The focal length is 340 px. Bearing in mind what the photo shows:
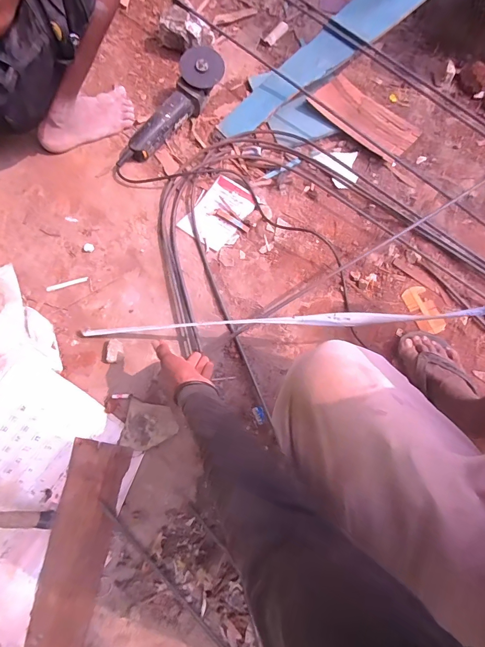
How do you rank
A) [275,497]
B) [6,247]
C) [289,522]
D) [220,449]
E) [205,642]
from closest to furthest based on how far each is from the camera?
[289,522], [275,497], [220,449], [205,642], [6,247]

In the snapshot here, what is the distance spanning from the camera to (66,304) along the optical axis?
70.6 centimetres

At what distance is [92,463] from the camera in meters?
0.620

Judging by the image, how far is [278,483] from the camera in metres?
0.354

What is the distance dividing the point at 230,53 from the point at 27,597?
3.959 ft

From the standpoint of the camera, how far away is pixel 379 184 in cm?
78.9

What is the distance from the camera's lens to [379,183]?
791 millimetres

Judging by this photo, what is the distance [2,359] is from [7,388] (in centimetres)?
5.7

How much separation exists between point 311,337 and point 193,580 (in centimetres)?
47.1

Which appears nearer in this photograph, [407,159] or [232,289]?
[232,289]

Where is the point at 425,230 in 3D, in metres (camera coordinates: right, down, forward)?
(0.389, -0.199, 0.734)

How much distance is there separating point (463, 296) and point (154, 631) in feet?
2.686

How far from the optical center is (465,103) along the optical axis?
2.733 feet

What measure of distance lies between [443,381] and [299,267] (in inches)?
13.61

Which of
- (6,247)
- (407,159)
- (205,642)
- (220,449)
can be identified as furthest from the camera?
(407,159)

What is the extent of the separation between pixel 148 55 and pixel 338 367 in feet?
3.167

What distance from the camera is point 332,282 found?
72.8cm

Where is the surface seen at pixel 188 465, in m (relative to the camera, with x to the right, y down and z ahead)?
(-0.097, 0.257, 0.625)

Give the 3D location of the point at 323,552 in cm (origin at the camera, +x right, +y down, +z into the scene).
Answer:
(6.2, 17.5, 26.4)

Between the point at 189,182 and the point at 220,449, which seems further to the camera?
the point at 189,182

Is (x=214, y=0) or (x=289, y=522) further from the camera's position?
(x=214, y=0)

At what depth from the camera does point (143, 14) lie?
3.037 ft

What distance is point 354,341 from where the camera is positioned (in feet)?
2.254
